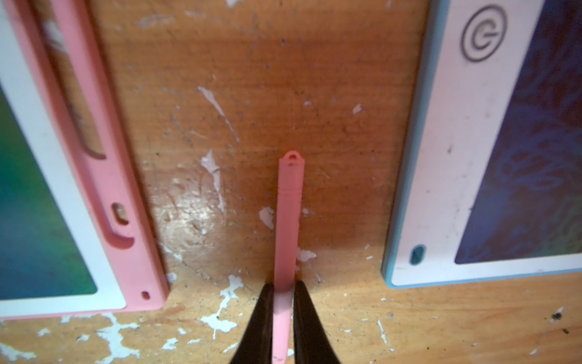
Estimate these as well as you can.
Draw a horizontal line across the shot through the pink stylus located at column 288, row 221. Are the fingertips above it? no
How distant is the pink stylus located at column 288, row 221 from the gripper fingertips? approx. 0.04 meters
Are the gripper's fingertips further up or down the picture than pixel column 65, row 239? down
